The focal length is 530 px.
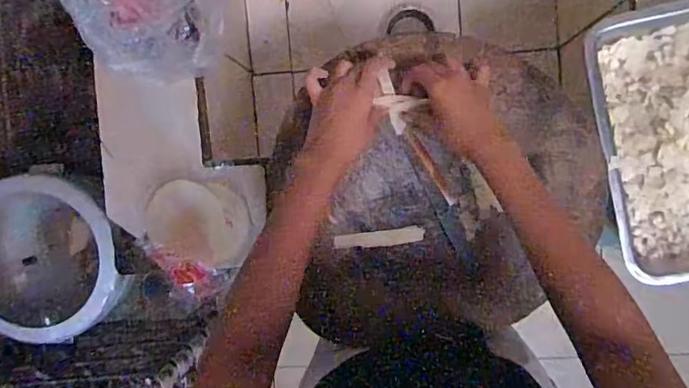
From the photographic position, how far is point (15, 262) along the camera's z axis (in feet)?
3.126

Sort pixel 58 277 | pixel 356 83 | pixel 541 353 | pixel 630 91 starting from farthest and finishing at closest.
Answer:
1. pixel 58 277
2. pixel 541 353
3. pixel 630 91
4. pixel 356 83

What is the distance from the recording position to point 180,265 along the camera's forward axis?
0.620 metres

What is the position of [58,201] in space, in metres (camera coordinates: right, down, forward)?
(-0.547, 0.014, 1.019)

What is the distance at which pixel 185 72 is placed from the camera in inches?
25.42

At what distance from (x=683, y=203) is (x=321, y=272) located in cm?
40.9

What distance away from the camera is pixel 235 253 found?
2.129ft

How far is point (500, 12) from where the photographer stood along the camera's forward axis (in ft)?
3.066

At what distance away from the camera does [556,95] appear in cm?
57.2

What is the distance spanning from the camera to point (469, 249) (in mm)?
588

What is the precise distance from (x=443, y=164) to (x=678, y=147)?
25.2cm

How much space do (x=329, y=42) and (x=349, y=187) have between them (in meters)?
0.423

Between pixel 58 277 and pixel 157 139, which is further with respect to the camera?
pixel 58 277

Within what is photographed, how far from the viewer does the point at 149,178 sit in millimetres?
662

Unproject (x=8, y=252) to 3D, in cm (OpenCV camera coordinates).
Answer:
(-60.3, 10.6, 95.6)

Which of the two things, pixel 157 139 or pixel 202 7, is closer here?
pixel 202 7

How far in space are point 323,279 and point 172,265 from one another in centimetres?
17.9

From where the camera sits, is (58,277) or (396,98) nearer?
(396,98)

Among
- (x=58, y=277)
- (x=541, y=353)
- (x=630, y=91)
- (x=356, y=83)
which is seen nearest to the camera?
(x=356, y=83)

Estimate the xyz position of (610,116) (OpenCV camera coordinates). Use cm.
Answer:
(30.4, -8.8, 60.9)

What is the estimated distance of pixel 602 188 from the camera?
585mm

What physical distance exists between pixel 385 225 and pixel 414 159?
8.1 cm

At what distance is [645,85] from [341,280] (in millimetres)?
407
